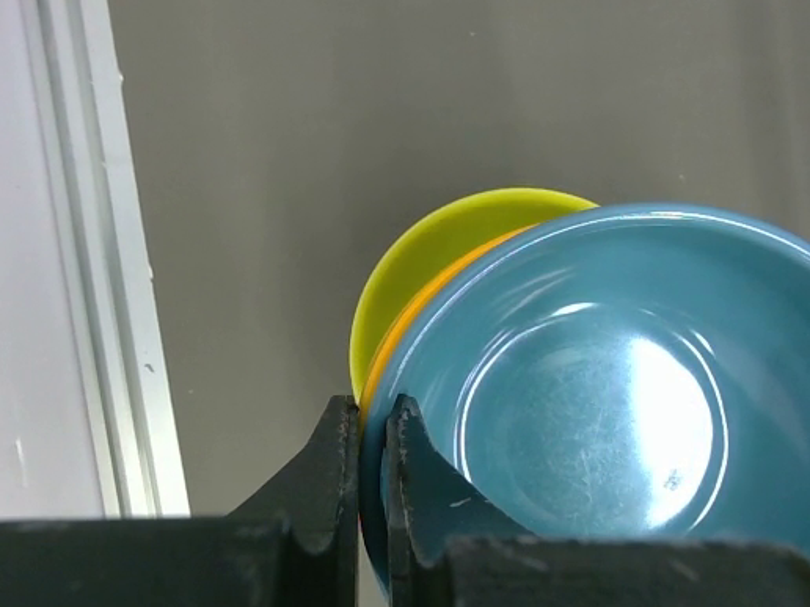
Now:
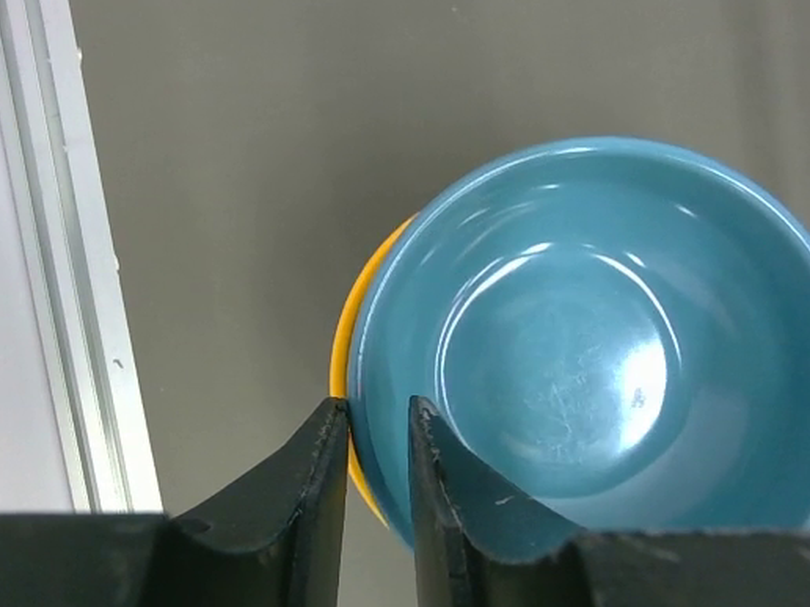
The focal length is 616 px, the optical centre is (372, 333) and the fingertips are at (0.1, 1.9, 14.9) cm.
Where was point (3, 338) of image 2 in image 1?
[42, 341]
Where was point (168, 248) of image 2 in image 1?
[200, 258]
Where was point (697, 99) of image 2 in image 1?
[708, 124]
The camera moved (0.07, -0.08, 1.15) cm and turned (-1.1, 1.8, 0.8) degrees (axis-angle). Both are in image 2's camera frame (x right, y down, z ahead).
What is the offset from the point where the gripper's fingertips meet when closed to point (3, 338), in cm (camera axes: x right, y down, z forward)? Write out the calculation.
Same point in image 1: (42, 341)
Lens distortion: small
Corrected for the turn = (42, 341) rotated by (1.1, -1.8, -0.8) degrees = (17, 334)
Parallax in x = 17 - 3 = 14 px
Pixels from centre = 17 - 372 = -355 px
Depth = (focal length * move right - pixels from centre * move ahead) / parallax = (616 * 0.07 - (-355) * 1.15) / 14 = (43.12 - (-408.25)) / 14 = 451.37 / 14 = 32.2 cm
Right of the camera ≈ -19.5 cm
Down from the camera ≈ 0.2 cm
Offset = (right, down, depth) - fingertips = (-19.5, 0.2, 32.2) - (0.1, 1.9, 14.9) = (-19.6, -1.7, 17.3) cm
Between the fingers? no
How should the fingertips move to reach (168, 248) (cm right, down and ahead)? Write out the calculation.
Same point in image 1: (200, 258)
Lens distortion: small
Corrected for the turn = (200, 258) rotated by (1.1, -1.8, -0.8) degrees = (177, 248)
Parallax in x = 177 - 168 = 9 px, too small to triangulate
Estimated depth ≈ 27.2 cm
Right of the camera = (x - centre x) * depth / focal length = (168 - 372) * 27.2 / 616 = -9.0 cm
Down from the camera = (y - centre y) * depth / focal length = (248 - 333) * 27.2 / 616 = -3.8 cm
Offset = (right, down, depth) - fingertips = (-9.0, -3.8, 27.2) - (0.1, 1.9, 14.9) = (-9.1, -5.7, 12.3) cm
Between the fingers? no
